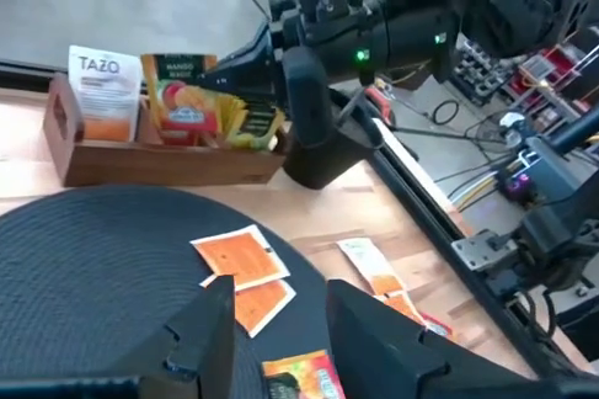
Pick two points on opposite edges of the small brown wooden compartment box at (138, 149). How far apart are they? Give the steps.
True size ≈ 23.9 cm
Opposite edges: (43, 124), (262, 183)
Apparent size = √((262 - 43)² + (183 - 124)²) = 227 px
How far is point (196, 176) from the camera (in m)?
0.425
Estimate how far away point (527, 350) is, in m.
0.538
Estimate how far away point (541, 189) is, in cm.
81.6
